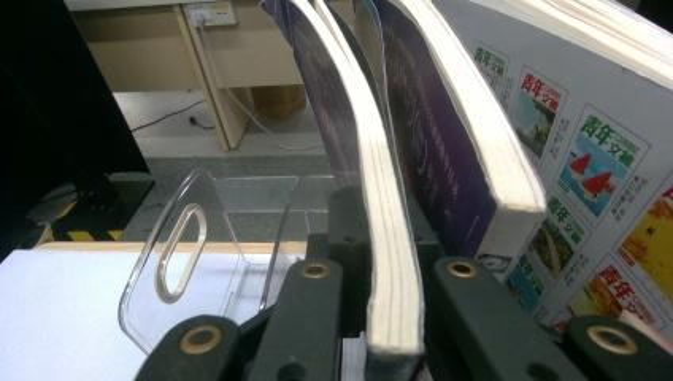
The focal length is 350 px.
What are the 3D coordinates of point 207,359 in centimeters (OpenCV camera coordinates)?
(-1.9, 2.5, 5.1)

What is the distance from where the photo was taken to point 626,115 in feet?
0.319

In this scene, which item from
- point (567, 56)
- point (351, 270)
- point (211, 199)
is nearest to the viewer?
point (351, 270)

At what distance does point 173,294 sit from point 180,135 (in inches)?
72.43

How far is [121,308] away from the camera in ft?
0.651

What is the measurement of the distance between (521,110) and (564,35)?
0.033 metres

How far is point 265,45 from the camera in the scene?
1388mm

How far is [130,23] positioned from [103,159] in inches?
21.73

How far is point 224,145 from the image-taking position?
67.88 inches

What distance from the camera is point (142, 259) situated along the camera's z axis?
21.5 cm

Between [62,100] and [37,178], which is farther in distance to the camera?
[37,178]

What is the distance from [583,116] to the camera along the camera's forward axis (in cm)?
11.1

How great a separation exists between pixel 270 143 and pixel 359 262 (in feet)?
5.719

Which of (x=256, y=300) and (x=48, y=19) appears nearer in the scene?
(x=256, y=300)

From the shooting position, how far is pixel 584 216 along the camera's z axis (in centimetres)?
11.9

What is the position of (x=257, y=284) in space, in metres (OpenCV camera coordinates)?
(-0.083, 0.099, 0.363)

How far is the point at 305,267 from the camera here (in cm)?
7.2
